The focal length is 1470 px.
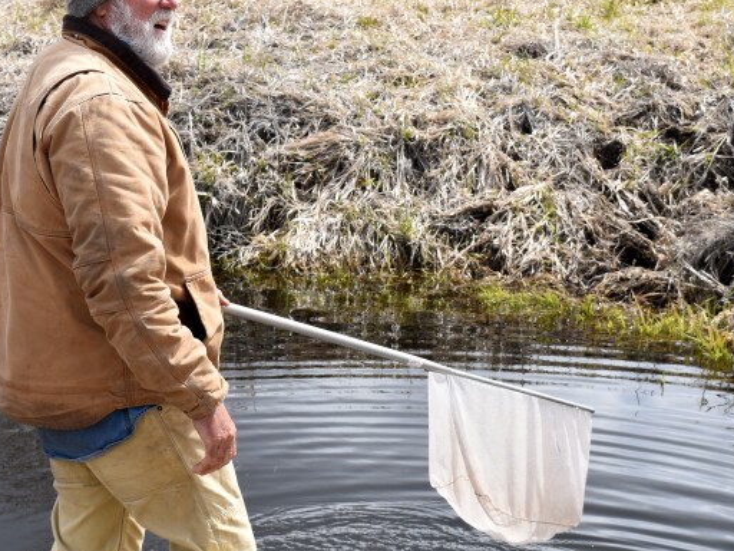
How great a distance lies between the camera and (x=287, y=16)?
12231 millimetres

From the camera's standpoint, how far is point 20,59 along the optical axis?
11.9 meters

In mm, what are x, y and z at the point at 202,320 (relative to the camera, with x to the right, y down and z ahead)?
(-420, 116, 3754)

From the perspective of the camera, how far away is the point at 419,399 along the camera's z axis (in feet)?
23.5

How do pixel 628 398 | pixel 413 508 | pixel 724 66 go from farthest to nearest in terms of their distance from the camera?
1. pixel 724 66
2. pixel 628 398
3. pixel 413 508

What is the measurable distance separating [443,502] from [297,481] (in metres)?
0.62

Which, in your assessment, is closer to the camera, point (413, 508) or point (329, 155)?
point (413, 508)

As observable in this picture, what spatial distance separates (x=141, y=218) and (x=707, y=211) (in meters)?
6.39

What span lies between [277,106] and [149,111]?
6.87m

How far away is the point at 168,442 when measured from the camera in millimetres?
3710

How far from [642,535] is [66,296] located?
9.23ft

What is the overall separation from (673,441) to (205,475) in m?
3.32

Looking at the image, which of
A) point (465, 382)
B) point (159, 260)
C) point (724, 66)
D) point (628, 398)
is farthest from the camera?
point (724, 66)

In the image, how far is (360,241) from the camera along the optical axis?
945cm

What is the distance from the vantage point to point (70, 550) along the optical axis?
4.01 meters

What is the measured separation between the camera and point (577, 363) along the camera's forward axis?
25.1ft

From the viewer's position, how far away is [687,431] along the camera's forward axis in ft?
21.9

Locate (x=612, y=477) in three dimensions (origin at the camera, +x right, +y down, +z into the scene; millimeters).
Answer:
(1028, 842, 6177)

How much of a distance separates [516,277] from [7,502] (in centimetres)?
412

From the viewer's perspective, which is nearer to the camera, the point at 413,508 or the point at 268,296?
the point at 413,508

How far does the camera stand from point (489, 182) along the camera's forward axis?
975cm

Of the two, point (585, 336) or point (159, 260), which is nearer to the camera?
point (159, 260)

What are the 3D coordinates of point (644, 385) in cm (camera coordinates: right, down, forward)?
(138, 54, 733)
